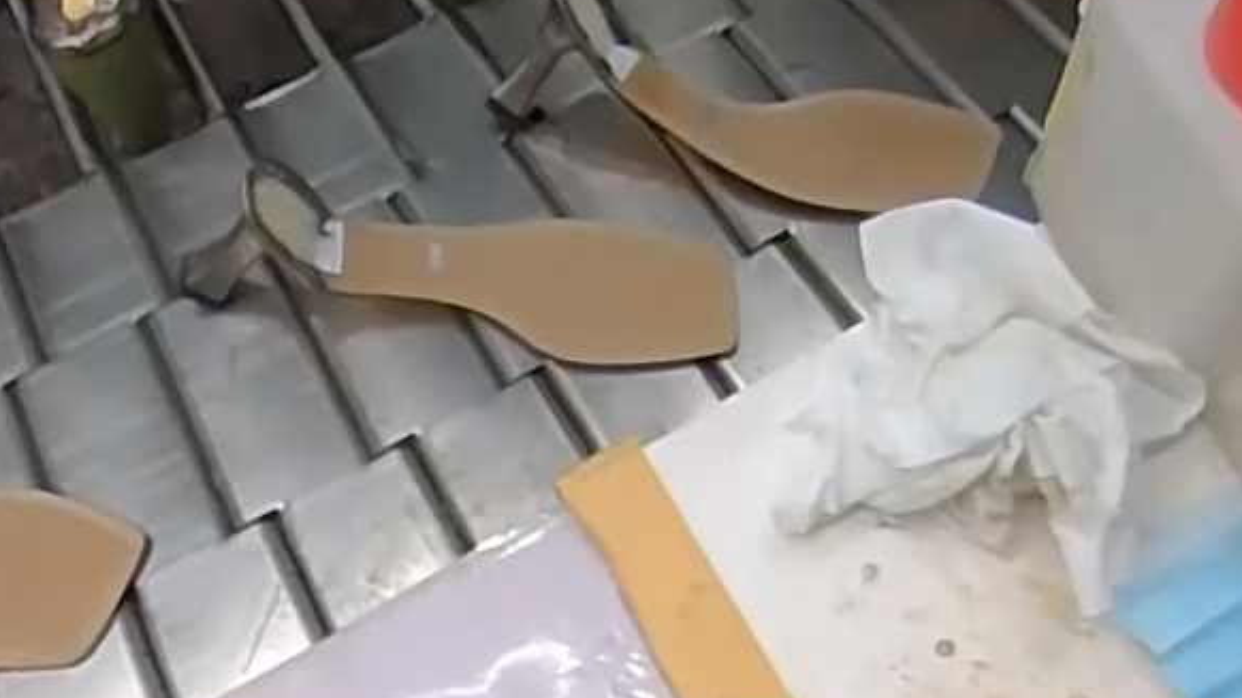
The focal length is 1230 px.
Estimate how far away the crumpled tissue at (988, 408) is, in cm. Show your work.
Edges: (864, 271), (1205, 395)
Real size ≈ 12.5 cm
Size in the image = √((1205 - 864)² + (395 - 271)²) = 363 px
Depth = focal length × real size / size in the image = 1230 × 12.5 / 363 = 42.4 cm
